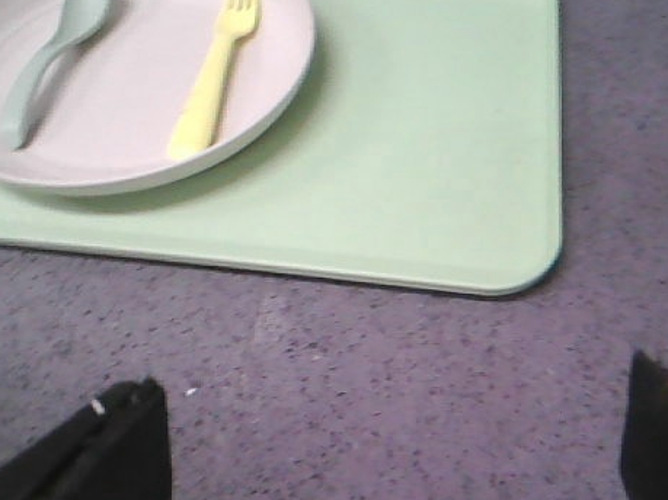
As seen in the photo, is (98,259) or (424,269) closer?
(424,269)

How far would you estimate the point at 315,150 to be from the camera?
15.49 inches

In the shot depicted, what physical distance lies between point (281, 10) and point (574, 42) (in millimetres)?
185

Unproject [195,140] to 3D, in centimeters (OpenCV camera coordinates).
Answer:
(-7.5, -6.0, 39.5)

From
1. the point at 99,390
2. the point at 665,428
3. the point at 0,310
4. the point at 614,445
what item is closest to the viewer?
the point at 665,428

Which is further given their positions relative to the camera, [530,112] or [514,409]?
[530,112]

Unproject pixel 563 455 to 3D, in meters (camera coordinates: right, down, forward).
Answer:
(0.091, 0.082, 0.283)

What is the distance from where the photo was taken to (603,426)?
0.288m

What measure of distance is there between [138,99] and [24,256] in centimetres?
11.7

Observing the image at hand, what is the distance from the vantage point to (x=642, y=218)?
34.5 centimetres

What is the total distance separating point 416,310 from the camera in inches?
12.94

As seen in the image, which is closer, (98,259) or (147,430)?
(147,430)

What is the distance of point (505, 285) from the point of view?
318 mm

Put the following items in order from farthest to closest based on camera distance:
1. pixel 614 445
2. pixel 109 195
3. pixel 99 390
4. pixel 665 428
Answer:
pixel 109 195, pixel 99 390, pixel 614 445, pixel 665 428

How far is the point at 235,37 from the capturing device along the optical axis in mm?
452

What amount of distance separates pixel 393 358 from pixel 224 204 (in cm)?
12.5

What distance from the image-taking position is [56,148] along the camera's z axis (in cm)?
41.3

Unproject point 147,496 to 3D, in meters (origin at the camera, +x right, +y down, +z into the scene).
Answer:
(-0.027, 0.037, 0.110)

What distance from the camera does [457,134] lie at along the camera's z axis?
1.277 feet

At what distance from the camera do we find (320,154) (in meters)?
0.391

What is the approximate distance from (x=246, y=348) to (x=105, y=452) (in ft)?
0.761

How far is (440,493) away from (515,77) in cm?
24.3

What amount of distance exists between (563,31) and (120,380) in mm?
323
